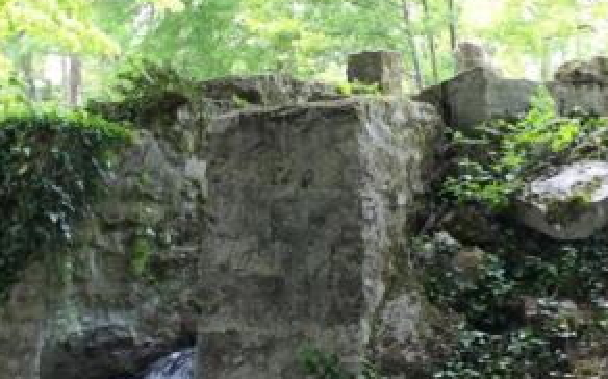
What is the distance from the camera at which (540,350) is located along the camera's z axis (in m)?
6.47

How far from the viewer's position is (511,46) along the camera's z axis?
1803cm

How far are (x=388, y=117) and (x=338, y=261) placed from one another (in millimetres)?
1334

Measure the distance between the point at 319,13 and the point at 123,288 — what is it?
423 inches

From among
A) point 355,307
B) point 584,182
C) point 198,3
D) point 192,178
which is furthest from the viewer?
point 198,3

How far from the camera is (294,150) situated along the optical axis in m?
6.79

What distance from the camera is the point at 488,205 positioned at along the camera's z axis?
765cm

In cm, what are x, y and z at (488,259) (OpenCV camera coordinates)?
(140, 53, 725)

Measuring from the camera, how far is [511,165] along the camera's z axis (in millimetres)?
7862

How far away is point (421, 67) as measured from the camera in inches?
864

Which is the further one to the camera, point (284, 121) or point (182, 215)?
point (182, 215)

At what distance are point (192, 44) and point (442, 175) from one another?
11.8 meters

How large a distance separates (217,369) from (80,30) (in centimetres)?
653

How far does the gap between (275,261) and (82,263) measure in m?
2.22

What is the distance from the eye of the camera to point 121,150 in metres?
8.49

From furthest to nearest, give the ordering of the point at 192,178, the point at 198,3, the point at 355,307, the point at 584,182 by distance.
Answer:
1. the point at 198,3
2. the point at 192,178
3. the point at 584,182
4. the point at 355,307

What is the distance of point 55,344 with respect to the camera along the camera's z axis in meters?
7.94

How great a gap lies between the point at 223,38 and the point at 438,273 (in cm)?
1277

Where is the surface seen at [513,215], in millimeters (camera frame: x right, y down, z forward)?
(1660, 205, 7588)

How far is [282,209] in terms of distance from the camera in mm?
6757

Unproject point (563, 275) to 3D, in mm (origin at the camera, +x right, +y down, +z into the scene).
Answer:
(1937, 643, 7096)

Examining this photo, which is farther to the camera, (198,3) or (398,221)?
(198,3)

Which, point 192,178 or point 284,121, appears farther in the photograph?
point 192,178
